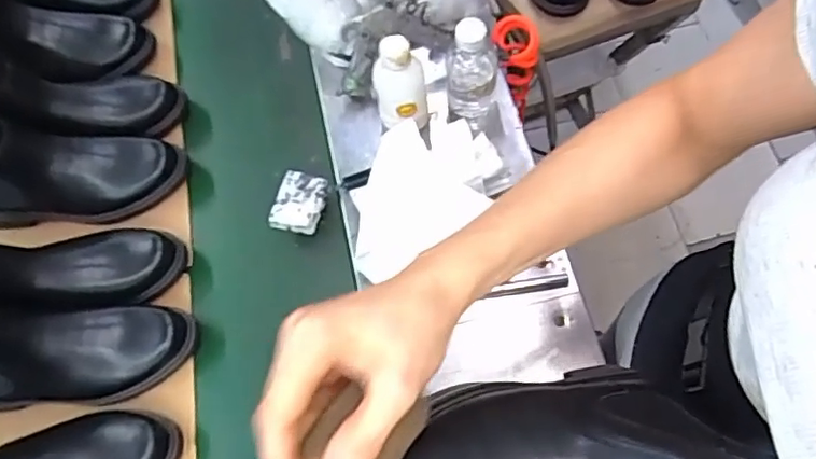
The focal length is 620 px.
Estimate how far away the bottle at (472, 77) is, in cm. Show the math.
Opposite edges: (471, 16), (471, 124)
Actual size: about 12.2 cm
Size in the image = 124 - 16 = 108 px
Depth = focal length * actual size / size in the image = 620 * 12.2 / 108 = 70.0 cm
